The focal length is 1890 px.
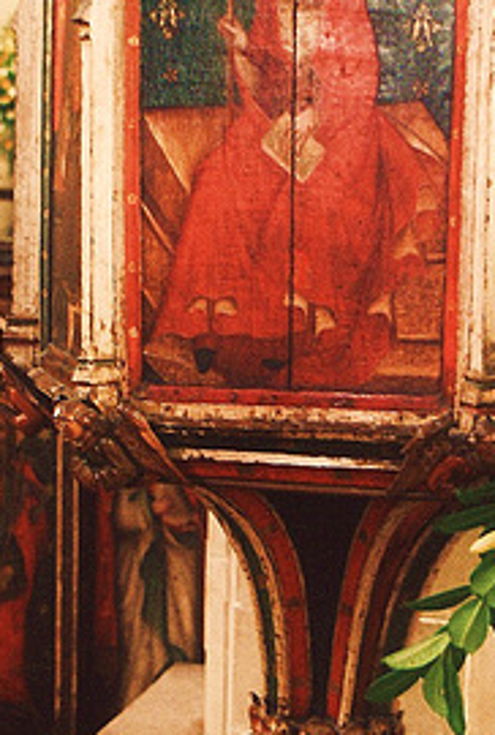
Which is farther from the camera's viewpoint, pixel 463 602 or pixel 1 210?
pixel 1 210

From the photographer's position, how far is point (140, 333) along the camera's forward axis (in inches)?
94.2

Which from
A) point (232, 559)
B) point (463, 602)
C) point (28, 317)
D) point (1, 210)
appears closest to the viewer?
point (463, 602)

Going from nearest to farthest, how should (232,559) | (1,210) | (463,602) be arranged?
(463,602)
(232,559)
(1,210)

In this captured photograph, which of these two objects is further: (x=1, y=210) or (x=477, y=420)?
(x=1, y=210)

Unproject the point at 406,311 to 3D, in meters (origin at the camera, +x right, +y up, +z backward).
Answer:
(0.20, 0.07, -2.33)

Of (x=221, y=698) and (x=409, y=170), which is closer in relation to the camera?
(x=409, y=170)

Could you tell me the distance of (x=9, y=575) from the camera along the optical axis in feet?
15.0

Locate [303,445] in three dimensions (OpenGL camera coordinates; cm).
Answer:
(7, -10, -236)

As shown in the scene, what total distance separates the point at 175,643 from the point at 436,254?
7.60 ft

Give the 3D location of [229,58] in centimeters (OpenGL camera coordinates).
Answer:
(-2, 38, -233)

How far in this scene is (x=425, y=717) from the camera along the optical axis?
3.07 metres

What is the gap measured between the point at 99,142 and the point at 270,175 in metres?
0.22

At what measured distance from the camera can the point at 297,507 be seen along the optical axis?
2532mm

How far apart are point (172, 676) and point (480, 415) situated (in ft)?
7.05

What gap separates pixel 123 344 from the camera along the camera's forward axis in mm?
2387

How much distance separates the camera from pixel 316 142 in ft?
7.62

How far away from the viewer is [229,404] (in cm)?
236

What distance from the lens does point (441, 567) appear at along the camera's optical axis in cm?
304

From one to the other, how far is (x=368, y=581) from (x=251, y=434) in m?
0.34

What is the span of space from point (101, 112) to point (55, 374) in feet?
1.31

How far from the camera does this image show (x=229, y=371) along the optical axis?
237 cm

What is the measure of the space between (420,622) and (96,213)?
101 cm
